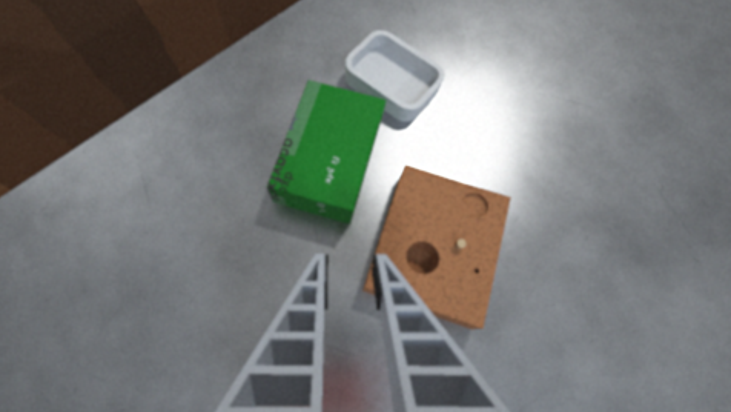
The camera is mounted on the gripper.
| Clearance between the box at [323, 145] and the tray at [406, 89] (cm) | 1.3 |
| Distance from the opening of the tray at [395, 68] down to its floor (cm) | 1.5 |
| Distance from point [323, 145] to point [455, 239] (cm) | 13.3 |
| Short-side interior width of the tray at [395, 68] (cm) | 5.2 |
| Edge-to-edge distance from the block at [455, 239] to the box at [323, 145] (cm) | 2.8 |
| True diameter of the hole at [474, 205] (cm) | 2.2 |
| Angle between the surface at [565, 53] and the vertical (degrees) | 90 |
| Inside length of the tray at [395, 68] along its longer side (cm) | 7.8 |
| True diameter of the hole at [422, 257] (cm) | 2.7 |
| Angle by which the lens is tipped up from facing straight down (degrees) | 21 |
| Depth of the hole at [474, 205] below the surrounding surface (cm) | 0.3 |
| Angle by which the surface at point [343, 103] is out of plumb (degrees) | 90 |
